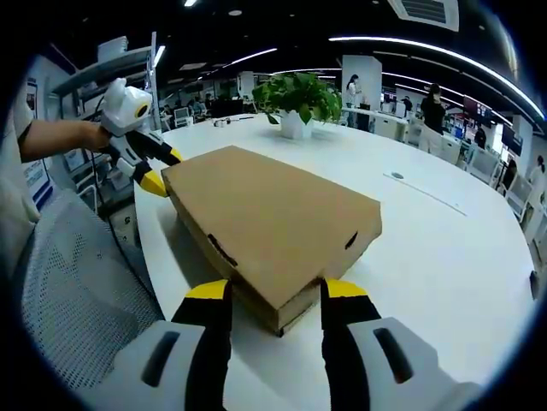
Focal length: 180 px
Question: How much distance separates the camera from the spot at column 239, row 306? Round it.
Answer: around 17 cm

Question: How much distance separates the camera from the spot at column 229, row 125? Round it.
Answer: around 112 cm

Question: How much distance separates the camera from the spot at column 273, row 229? Round it.
Answer: around 14 cm

Question: How much distance separates the camera from the spot at column 270, row 304? Round it.
Answer: around 9 cm

Question: How much distance separates the camera from the spot at column 395, row 171? Round it.
Answer: around 46 cm

